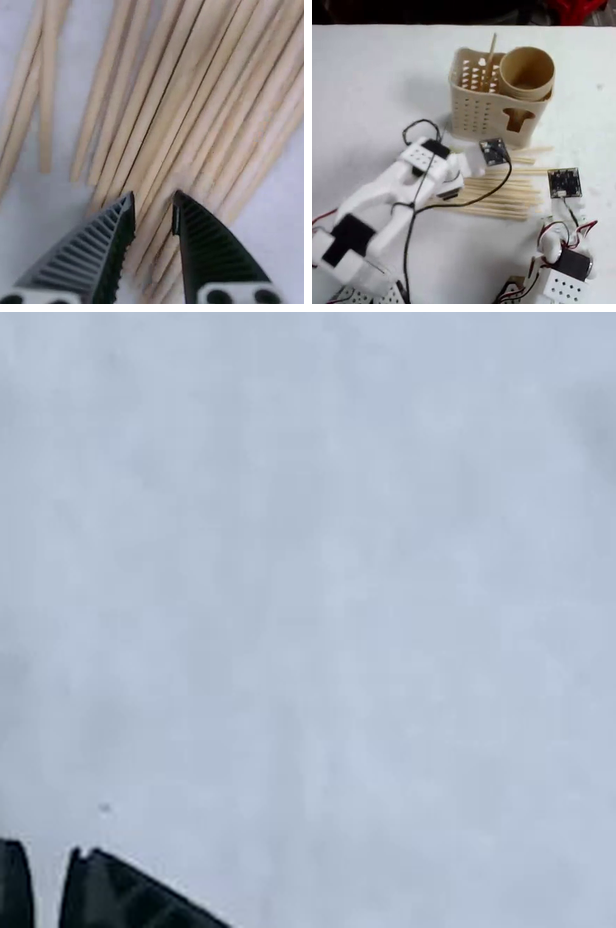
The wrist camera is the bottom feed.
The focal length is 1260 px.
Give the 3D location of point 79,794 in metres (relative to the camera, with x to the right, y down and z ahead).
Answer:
(-0.027, 0.021, 0.147)

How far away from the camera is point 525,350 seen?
6.97 inches

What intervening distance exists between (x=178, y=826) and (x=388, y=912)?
3.0cm

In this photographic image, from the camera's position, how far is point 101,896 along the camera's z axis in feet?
0.389

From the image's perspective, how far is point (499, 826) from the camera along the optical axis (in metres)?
0.168

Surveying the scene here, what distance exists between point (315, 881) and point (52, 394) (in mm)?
68

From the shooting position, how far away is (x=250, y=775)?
155 millimetres

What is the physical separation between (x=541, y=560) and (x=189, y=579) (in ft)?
0.161

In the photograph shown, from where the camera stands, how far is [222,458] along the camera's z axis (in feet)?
0.522

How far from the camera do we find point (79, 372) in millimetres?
155

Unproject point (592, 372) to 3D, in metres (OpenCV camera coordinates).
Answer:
(0.037, -0.033, 0.181)

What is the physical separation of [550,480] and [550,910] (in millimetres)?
57

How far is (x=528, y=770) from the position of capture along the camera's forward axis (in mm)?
170

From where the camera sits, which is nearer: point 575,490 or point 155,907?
point 155,907

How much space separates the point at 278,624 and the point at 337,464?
0.072ft

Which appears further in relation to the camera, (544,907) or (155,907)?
(544,907)

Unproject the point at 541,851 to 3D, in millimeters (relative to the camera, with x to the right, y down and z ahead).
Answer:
(30, 30, 170)

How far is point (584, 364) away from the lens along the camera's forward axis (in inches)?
7.09

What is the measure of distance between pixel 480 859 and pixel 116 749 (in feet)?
0.166

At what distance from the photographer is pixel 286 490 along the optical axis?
162 millimetres
